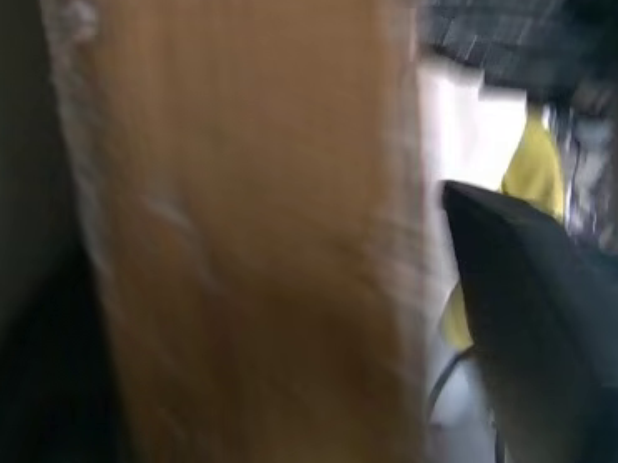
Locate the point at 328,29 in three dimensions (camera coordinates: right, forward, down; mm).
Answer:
(2, 57, -18)

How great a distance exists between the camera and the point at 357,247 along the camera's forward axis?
62 mm

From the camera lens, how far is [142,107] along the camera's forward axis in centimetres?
5.9

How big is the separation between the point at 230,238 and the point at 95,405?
0.83 inches

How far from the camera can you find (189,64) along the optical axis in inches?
2.29

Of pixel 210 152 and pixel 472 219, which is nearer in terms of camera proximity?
pixel 210 152

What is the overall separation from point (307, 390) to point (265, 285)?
0.037 ft

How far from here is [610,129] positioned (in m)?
0.175

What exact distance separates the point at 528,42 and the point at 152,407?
0.473ft

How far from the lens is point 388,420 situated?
0.066 meters

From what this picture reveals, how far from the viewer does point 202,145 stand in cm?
6.0

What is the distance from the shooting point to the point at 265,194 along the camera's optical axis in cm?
6.1

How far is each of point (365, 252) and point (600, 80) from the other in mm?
135

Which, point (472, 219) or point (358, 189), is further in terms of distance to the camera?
point (472, 219)

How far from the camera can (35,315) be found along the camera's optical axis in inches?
2.65

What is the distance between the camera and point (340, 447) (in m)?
0.067

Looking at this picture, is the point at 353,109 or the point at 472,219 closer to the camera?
the point at 353,109

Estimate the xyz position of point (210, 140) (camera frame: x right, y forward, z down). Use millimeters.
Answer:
(-9, 60, -8)

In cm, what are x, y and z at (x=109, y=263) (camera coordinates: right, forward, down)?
(-2.0, 6.4, 0.3)
